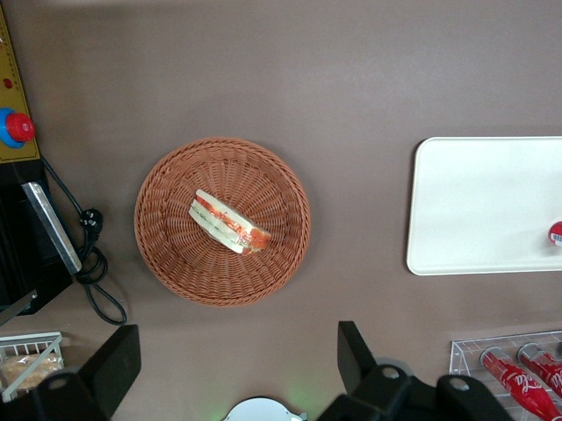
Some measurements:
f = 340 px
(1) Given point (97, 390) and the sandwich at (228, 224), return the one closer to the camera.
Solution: Point (97, 390)
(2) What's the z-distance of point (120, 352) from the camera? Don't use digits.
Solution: One hundred twenty-five millimetres
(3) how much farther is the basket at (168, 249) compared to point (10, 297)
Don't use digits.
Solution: One hundred twenty-two millimetres
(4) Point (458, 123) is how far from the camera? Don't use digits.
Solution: Six hundred twelve millimetres
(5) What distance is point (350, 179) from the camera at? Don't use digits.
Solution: Six hundred twenty-four millimetres
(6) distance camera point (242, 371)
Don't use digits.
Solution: Six hundred ninety-eight millimetres
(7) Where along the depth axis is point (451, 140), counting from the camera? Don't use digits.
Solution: Six hundred eighteen millimetres
